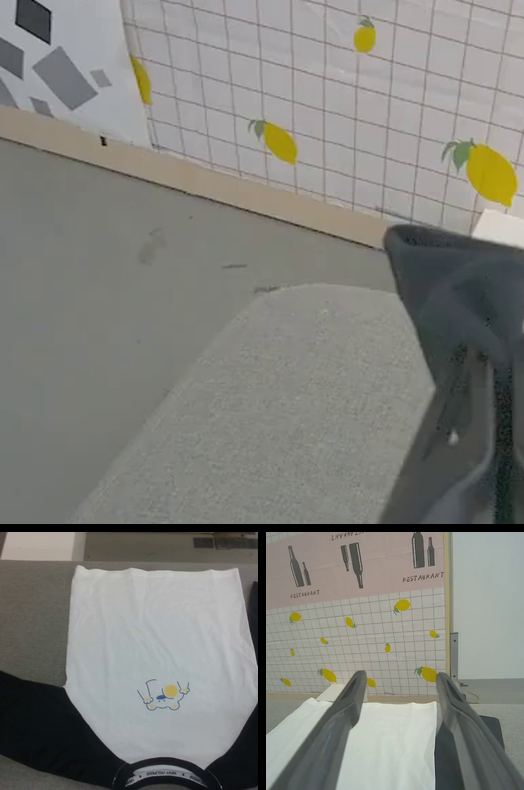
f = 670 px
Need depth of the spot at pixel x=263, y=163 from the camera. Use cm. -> 117.7 centimeters
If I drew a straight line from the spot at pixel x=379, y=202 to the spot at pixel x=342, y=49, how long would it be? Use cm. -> 24.8 centimeters
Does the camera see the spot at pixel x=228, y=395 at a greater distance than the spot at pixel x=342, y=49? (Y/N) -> N
